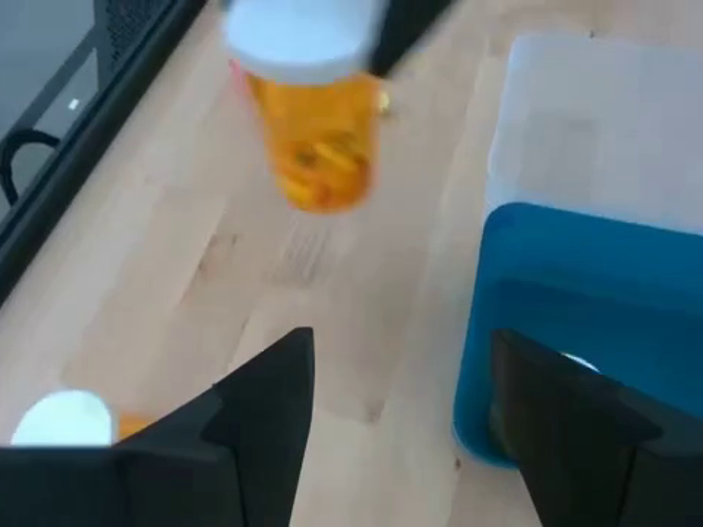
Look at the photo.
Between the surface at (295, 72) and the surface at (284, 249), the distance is 20.1 centimetres.
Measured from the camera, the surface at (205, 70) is 39.2 centimetres away.
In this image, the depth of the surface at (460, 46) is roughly 38.3 centimetres.
